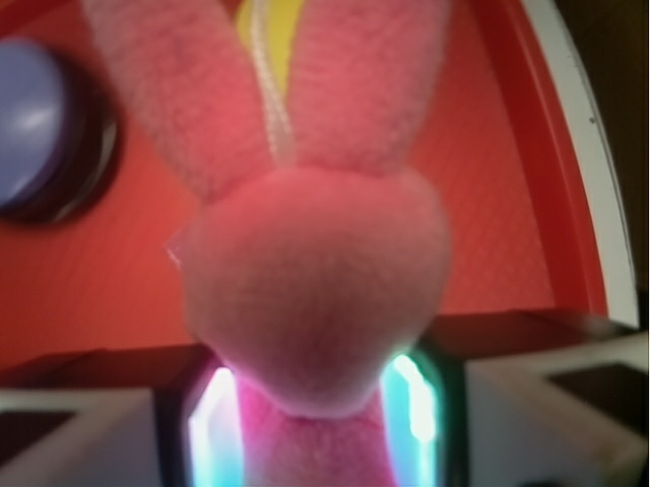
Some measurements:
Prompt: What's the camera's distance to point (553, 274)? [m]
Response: 0.158m

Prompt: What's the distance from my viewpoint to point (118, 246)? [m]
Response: 0.153m

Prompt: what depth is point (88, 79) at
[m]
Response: 0.140m

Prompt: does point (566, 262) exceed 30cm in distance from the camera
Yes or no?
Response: No

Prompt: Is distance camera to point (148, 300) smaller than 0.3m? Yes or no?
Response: Yes

